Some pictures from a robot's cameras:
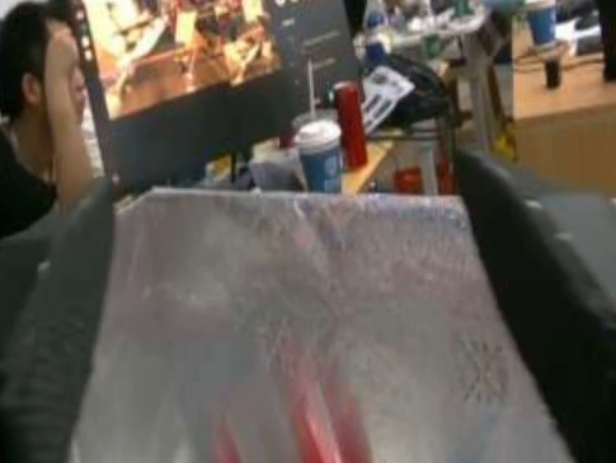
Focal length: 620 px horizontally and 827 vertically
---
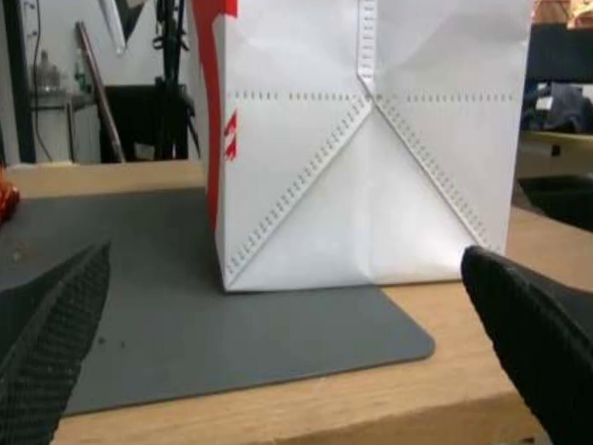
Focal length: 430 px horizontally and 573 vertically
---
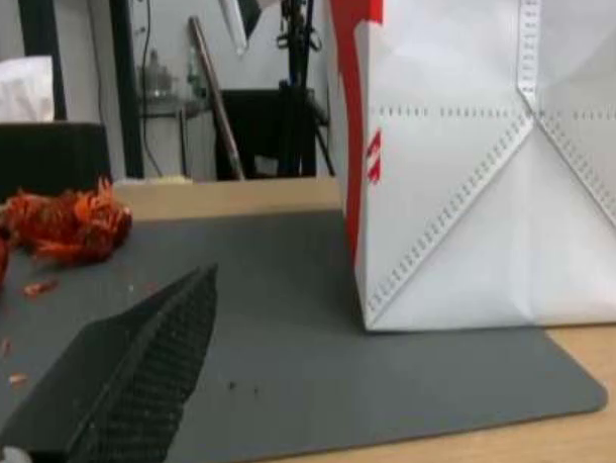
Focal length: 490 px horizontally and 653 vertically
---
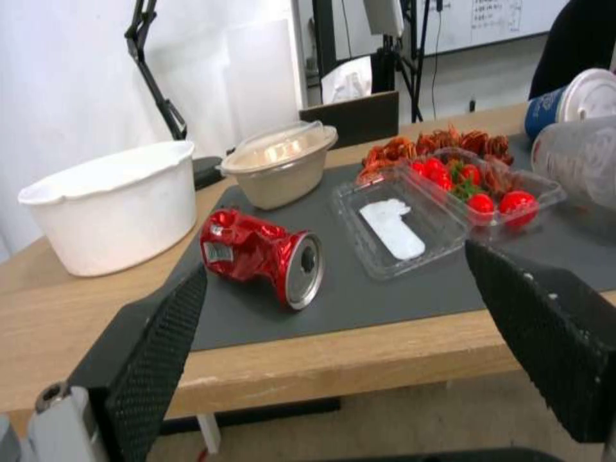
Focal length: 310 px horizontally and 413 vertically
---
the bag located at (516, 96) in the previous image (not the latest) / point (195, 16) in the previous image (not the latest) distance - 276 cm
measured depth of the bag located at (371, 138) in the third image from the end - 27 cm
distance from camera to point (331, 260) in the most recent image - 33 cm
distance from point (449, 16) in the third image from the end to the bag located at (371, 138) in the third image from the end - 7 cm
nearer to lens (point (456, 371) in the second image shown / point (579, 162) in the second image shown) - point (456, 371) in the second image shown
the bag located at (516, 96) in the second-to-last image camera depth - 25 cm
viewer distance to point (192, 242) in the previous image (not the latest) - 49 cm
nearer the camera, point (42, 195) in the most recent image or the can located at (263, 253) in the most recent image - the can located at (263, 253) in the most recent image
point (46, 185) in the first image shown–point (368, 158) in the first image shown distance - 79 cm
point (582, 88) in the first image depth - 143 cm
